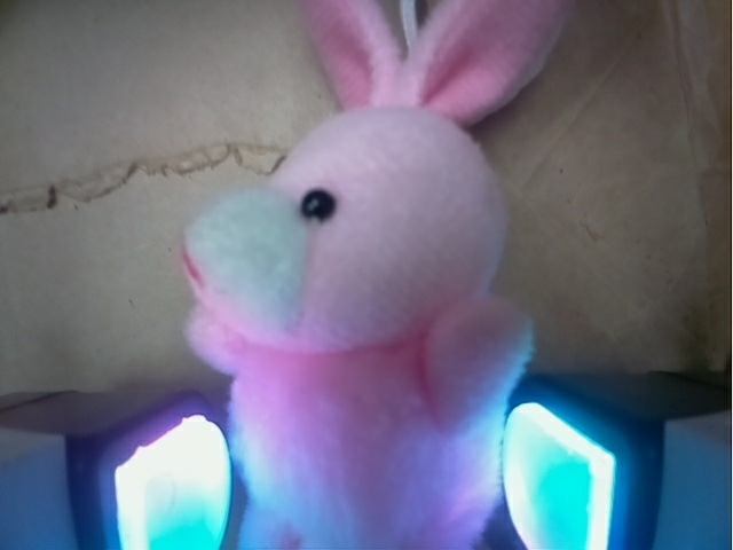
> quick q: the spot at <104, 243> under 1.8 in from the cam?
No
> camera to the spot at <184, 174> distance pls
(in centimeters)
7.8 cm
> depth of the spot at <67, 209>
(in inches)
3.0 in
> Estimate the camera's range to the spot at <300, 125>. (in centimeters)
7.9 cm
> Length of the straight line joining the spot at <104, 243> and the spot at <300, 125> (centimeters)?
4.8 cm
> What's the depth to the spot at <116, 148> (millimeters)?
78 mm
